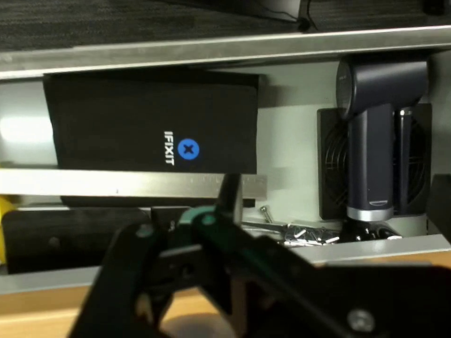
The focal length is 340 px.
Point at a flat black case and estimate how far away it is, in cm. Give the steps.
Position in the image: (113, 127)
Edge pixels: (50, 117), (256, 122)
Apparent span = √((256 − 50)² + (122 − 117)²) = 206 px
Real span ≈ 19.4 cm
Depth = focal length × real span / apparent span = 340 × 19.4 / 206 = 32.0 cm
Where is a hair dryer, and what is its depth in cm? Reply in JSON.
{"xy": [371, 154], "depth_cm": 34.1}
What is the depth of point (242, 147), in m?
0.34
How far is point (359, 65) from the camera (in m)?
0.33
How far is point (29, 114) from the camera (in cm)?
35.7
